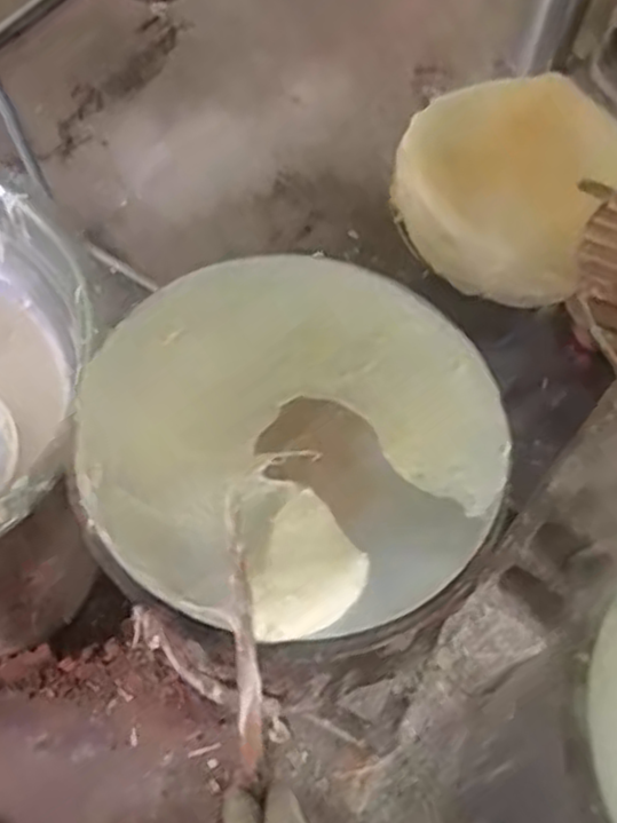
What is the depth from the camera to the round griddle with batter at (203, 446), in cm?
74.7
